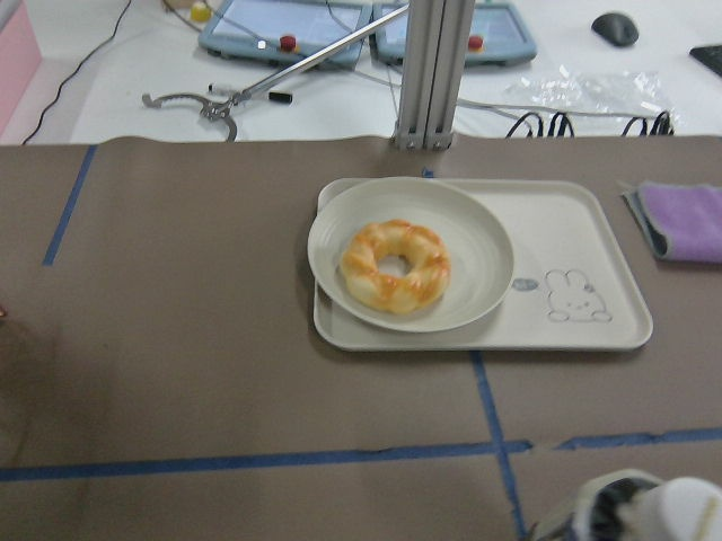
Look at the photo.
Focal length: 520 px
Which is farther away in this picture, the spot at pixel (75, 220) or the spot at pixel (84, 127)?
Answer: The spot at pixel (84, 127)
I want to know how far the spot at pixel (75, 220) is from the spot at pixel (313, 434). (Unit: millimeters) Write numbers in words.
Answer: Three hundred forty-six millimetres
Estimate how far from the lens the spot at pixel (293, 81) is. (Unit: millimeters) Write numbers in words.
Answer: Nine hundred twenty millimetres
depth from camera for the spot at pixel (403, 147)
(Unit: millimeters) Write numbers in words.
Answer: Six hundred thirty-three millimetres
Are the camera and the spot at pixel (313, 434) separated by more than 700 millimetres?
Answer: No
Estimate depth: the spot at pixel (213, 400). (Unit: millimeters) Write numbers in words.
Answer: Four hundred twenty-seven millimetres
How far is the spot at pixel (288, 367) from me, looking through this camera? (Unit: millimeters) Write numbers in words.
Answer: Four hundred forty-eight millimetres
